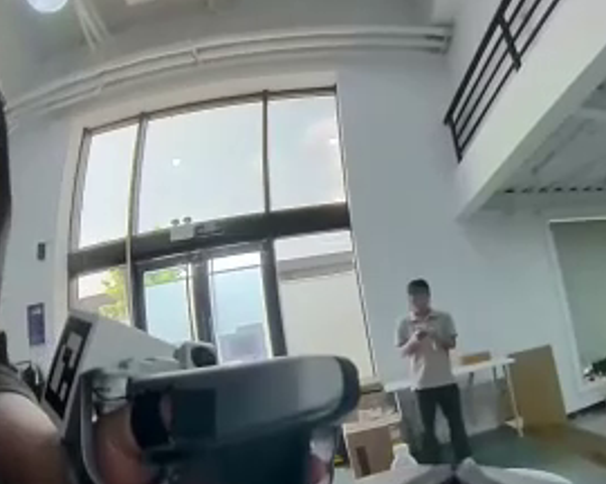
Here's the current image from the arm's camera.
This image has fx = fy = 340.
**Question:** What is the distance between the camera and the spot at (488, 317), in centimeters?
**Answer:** 322.6

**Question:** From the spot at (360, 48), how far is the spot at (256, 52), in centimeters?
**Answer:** 127.4

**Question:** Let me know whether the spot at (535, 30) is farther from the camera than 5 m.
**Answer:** No

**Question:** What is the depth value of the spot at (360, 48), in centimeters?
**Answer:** 424.7

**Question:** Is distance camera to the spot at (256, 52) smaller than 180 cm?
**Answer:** No

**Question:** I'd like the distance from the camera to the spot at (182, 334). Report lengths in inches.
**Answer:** 155.2

